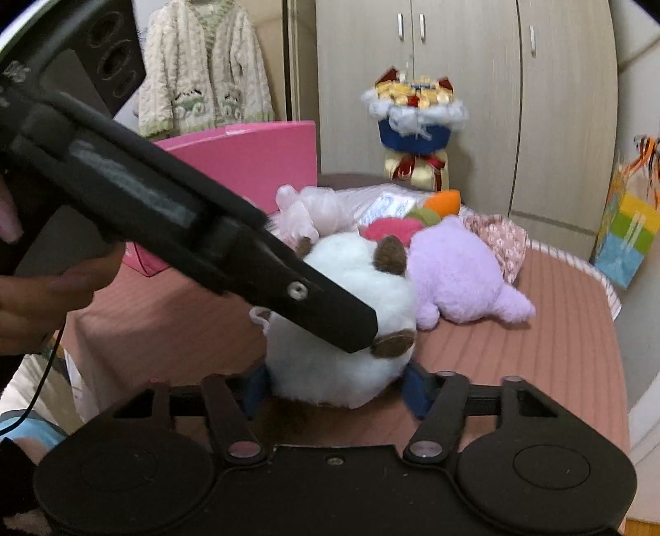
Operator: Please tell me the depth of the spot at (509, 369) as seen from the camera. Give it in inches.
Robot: That's 6.3 in.
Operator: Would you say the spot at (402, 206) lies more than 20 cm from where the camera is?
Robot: Yes
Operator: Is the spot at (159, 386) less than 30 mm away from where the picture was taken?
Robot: No
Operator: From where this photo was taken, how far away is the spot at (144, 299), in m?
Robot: I'd estimate 0.224 m.
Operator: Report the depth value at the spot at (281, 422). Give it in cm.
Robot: Depth: 13.7 cm.
